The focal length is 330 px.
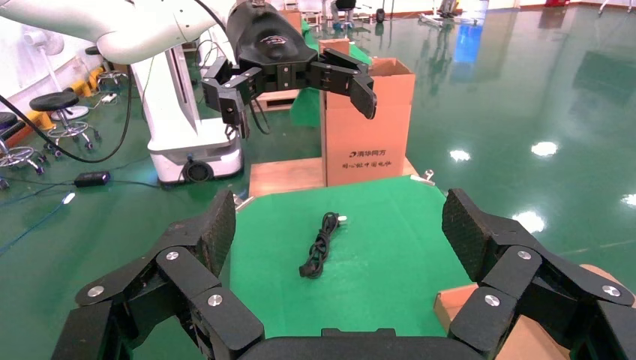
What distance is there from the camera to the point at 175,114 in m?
2.048

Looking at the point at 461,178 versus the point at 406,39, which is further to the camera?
the point at 406,39

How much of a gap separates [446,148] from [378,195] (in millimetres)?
1410

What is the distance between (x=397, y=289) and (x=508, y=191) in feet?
4.565

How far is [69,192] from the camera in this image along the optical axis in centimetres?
214.1

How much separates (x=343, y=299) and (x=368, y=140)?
3.176 feet

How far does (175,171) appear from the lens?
2.126 metres

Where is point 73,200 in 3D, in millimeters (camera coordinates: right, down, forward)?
(-1570, 109, 2065)

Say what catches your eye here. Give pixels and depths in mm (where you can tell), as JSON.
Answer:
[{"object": "tall cardboard carton", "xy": [367, 127], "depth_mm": 1463}, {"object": "bundled power cord", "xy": [321, 244]}]

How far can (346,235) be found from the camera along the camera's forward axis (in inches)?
31.68

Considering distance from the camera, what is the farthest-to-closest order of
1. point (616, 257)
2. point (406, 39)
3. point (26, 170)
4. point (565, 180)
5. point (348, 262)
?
1. point (406, 39)
2. point (26, 170)
3. point (565, 180)
4. point (616, 257)
5. point (348, 262)

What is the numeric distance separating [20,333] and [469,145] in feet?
8.268

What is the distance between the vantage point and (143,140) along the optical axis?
107.33 inches

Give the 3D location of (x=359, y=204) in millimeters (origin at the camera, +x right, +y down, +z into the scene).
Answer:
(108, 57, 901)

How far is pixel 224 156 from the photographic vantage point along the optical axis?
2167 millimetres

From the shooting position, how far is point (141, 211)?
1.948m

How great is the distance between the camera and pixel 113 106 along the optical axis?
10.699ft

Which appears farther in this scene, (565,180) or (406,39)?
(406,39)
